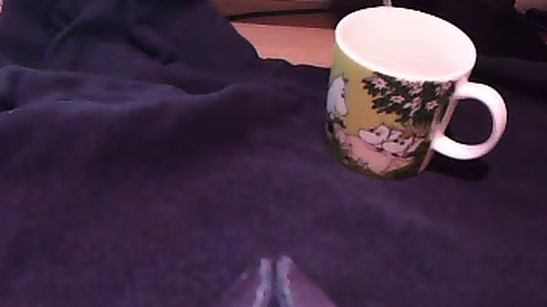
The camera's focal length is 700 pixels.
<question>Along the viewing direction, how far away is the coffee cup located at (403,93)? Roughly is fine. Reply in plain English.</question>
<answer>The z-distance from the camera to the coffee cup located at (403,93) is 0.39 m.</answer>
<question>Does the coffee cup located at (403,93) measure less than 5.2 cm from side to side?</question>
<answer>nope</answer>
